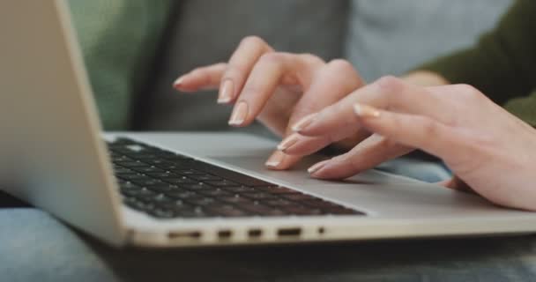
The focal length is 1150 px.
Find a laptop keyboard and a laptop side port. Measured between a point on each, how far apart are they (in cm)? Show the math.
Laptop keyboard: at (203, 188), depth: about 64.7 cm
Laptop side port: at (184, 234), depth: about 53.4 cm
Offset in the image plane: about 1.7 cm
Depth offset = 64.7 - 53.4 = 11.3 cm
Distance = sqrt(offset in the image plane^2 + depth offset^2) = sqrt(1.7^2 + 11.3^2) = 11.4 cm
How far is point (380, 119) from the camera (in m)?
0.622
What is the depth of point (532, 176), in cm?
66.9
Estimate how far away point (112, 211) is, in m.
0.523
